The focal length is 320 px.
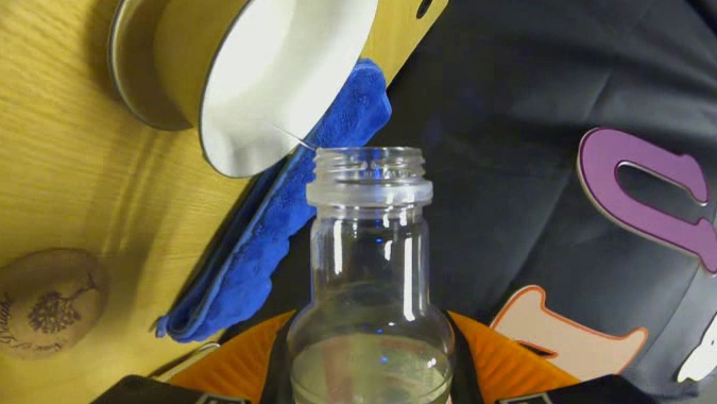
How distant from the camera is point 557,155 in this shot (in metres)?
0.481

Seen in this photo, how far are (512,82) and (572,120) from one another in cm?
13.6

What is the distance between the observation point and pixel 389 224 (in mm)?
98

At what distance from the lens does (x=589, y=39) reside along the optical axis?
39.9 centimetres

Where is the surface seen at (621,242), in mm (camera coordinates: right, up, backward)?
(474, -97, -423)

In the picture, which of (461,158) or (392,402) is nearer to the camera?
(392,402)

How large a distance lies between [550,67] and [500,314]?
0.492 meters

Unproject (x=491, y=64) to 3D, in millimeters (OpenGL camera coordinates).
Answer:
(234, 274, -485)

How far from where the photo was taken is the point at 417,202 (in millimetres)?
100

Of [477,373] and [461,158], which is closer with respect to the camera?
[477,373]

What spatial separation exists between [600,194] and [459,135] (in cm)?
29.0

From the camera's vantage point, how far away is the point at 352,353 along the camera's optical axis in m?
0.094

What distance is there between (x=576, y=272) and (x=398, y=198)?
0.535 meters

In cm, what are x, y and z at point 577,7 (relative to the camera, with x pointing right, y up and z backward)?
(42.0, 41.9, -38.2)

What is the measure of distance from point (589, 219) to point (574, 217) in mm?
31

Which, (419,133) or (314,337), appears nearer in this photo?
(314,337)

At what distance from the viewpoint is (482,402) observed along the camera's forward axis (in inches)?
2.74

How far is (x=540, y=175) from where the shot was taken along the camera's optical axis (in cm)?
49.6

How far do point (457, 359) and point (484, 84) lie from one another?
53.5cm

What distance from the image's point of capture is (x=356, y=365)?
9.1 cm

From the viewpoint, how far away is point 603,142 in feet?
1.413
